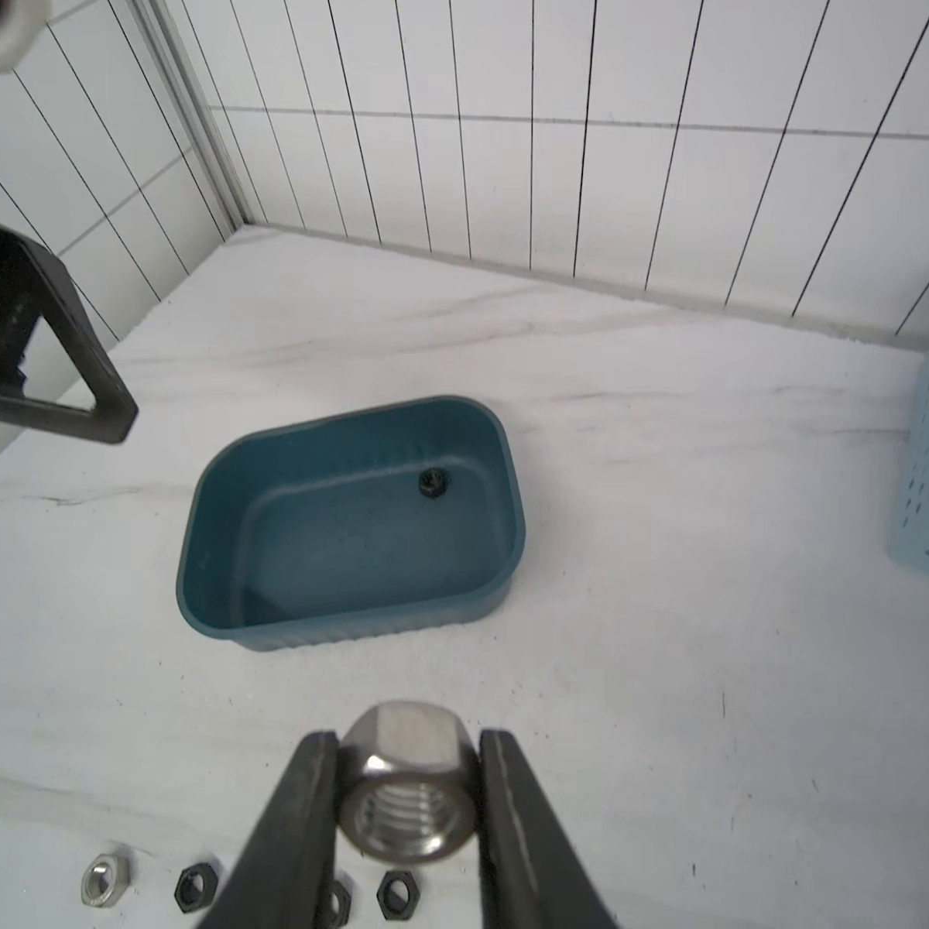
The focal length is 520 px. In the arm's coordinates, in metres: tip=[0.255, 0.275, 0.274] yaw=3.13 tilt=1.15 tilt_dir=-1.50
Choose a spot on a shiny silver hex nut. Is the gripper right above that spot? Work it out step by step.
Shiny silver hex nut: pixel (402, 803)
Going straight down, the gripper lands at: (411, 761)
Offset right in the image ≈ -0.002 m
Offset up in the image ≈ -0.007 m
Image right, in the arm's axes = (cos(yaw), sin(yaw)) = (cos(3.13), sin(3.13)) = (-1.000, 0.012)
Image up, in the arm's axes = (-sin(yaw), cos(yaw)) = (-0.012, -1.000)
Move = offset right * image right + offset up * image up = -0.002 * (-1.000, 0.012) + (-0.007) * (-0.012, -1.000) = (0.002, 0.007) m
New position = tip + move = (0.255, 0.275) + (0.002, 0.007) = (0.257, 0.282) m
Distance to move = sqrt(0.002^2 + 0.007^2) = 0.007 m
Lined up (within 0.02 m)? 0.007 < 0.02, so yes
